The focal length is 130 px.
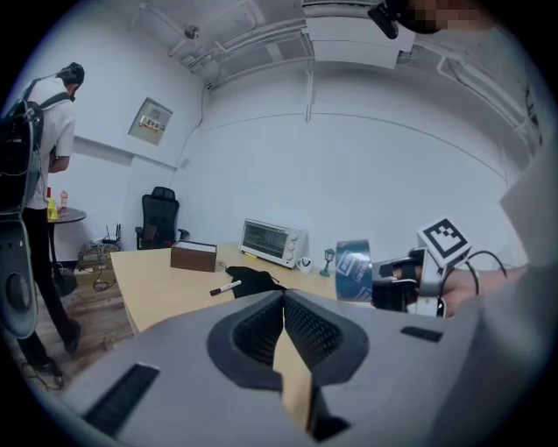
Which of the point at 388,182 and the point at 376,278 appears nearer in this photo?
the point at 376,278

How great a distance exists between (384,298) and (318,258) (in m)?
0.877

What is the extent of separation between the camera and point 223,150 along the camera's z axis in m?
1.407

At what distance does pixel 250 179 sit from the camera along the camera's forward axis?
124.1cm

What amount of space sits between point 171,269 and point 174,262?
34 mm

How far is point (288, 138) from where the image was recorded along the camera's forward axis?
1119mm

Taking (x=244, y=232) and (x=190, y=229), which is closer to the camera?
(x=244, y=232)

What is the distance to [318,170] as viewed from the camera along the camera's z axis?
1.012 meters

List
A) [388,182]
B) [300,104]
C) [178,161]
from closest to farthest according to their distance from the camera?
[388,182]
[300,104]
[178,161]

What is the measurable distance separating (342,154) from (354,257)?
1.085 metres

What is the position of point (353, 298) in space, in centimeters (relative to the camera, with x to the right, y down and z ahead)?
(9.7, 9.8, 14.6)

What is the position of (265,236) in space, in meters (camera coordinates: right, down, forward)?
(-0.086, 0.084, 0.863)

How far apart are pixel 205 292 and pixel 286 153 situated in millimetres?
1178

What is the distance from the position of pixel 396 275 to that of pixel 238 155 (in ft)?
5.086

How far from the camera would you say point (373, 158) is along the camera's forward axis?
0.858 metres

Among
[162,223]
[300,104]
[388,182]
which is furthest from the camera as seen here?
[162,223]

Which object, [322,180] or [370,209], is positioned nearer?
[370,209]

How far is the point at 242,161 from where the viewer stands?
1291mm

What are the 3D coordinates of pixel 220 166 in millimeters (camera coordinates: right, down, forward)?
(-685, -660, 1404)

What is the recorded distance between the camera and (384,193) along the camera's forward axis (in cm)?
82.5

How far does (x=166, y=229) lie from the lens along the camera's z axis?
58.95 inches

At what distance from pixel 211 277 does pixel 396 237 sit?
47.18 inches

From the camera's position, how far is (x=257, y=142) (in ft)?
4.070
